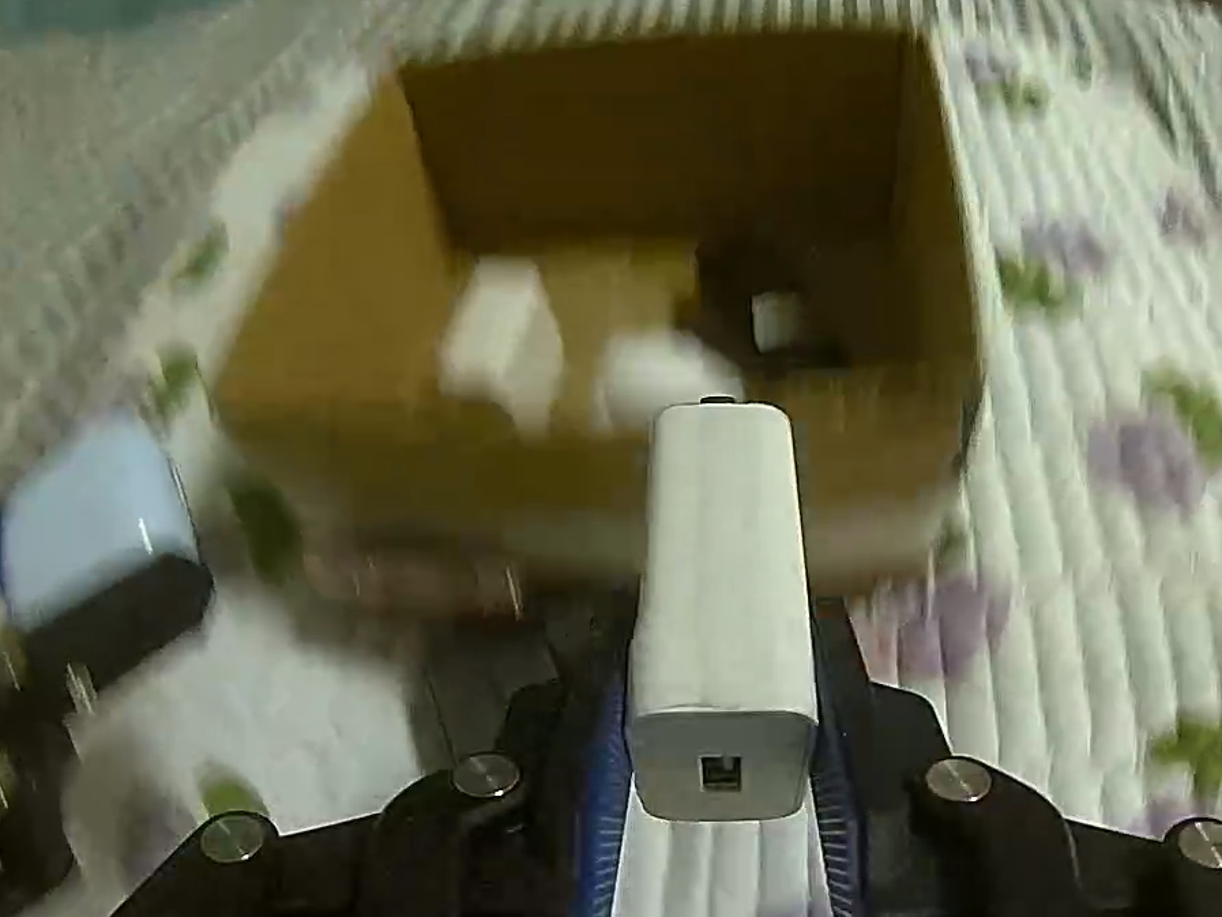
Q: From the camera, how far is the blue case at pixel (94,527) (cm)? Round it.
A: 12 cm
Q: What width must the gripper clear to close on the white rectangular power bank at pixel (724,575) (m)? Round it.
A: 0.02 m
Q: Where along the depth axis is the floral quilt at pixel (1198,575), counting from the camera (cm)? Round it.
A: 24 cm
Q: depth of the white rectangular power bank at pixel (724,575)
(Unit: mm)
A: 106 mm
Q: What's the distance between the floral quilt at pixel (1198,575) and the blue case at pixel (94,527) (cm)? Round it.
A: 30 cm
